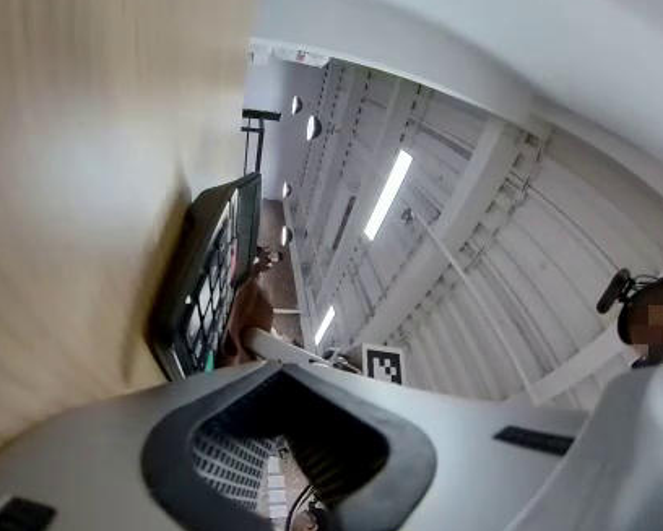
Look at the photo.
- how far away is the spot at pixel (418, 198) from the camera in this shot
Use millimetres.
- about 3168 millimetres
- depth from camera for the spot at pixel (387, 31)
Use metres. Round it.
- about 0.87 metres
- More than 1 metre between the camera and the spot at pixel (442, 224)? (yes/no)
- yes
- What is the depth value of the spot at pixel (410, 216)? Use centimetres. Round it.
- about 255 centimetres
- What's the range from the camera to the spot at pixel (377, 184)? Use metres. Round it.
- about 3.88 metres
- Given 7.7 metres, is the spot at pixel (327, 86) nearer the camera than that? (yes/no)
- yes
